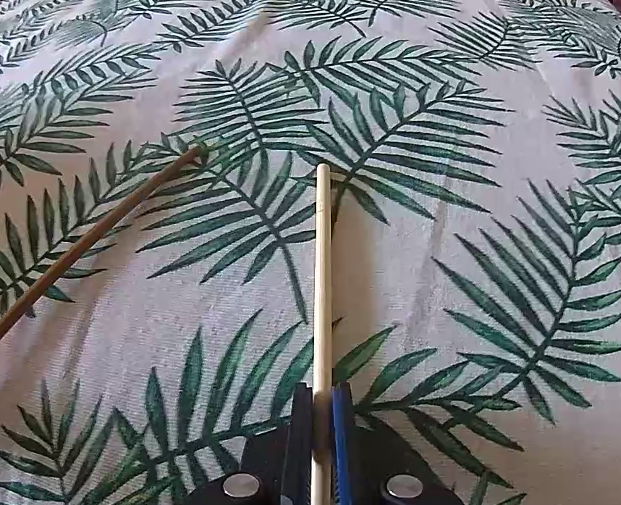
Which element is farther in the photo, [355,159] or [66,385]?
[355,159]

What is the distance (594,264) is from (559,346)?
0.04 m

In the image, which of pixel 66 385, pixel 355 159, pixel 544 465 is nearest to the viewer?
pixel 544 465

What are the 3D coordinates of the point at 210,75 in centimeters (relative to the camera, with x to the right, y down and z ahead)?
(-5.8, -10.5, 24.4)

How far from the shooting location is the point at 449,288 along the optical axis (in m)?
0.15

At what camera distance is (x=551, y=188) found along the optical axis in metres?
0.18

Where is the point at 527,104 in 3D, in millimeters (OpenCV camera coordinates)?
(120, -84, 218)

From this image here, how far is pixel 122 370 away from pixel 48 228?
87 millimetres

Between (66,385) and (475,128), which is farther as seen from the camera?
(475,128)

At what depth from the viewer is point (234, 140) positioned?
0.668 ft

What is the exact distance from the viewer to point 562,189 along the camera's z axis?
0.18 metres

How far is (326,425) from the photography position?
4.43 inches

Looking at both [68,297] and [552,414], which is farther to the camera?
[68,297]

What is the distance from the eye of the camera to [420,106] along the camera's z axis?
21.3 centimetres

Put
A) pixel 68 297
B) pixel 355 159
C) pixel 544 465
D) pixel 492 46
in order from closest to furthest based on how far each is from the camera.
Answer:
1. pixel 544 465
2. pixel 68 297
3. pixel 355 159
4. pixel 492 46

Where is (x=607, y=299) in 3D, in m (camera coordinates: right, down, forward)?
(0.112, 0.016, 0.141)

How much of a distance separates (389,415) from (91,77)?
0.924 feet

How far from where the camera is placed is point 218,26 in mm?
295

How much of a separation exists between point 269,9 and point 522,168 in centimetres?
22.9

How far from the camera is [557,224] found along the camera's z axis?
0.16m

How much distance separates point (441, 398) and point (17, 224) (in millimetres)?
198

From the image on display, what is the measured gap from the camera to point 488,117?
0.21 meters
